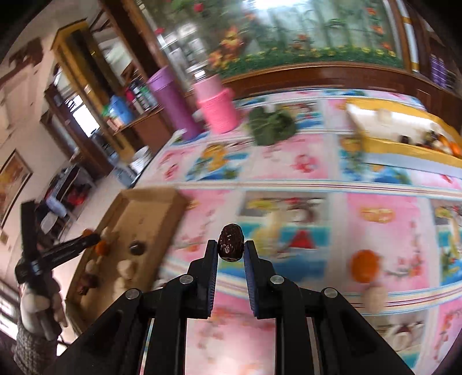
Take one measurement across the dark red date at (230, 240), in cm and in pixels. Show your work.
Actual size ≈ 3.2 cm
Endpoints: (229, 262), (232, 223)
Apparent size = √((232 - 229)² + (262 - 223)²) = 39 px
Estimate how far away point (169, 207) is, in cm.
25.2
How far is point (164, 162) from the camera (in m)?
0.450
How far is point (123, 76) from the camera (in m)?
1.494
